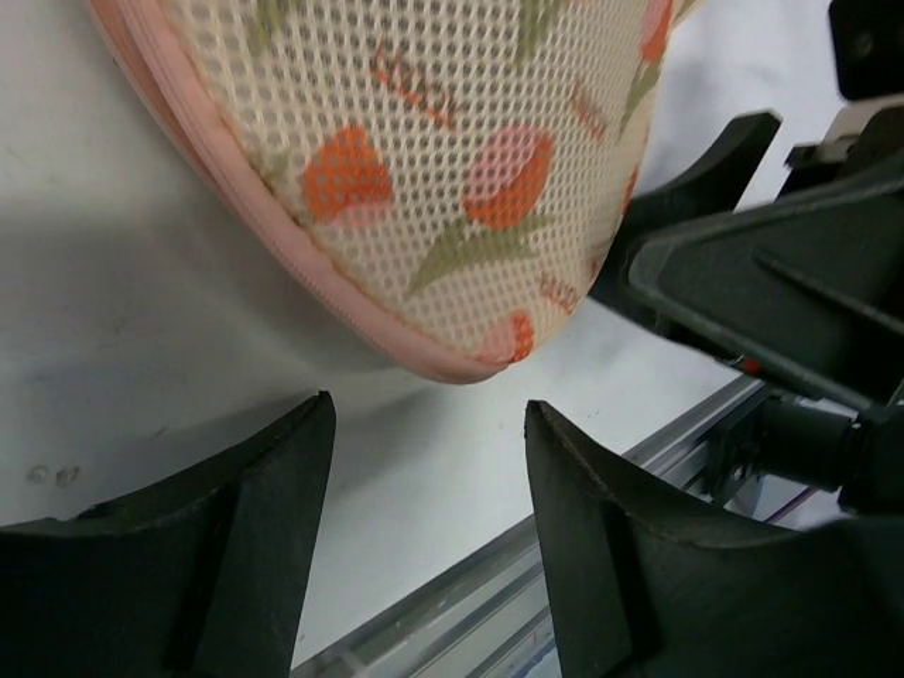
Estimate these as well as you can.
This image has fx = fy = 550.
| the bag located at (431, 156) forward distance from tips along the tool axis | 20 millimetres |
| sideways alignment to the bag | right 2 millimetres |
| the pink zipper edging located at (415, 352) lateral offset from the fingertips | left 2 millimetres |
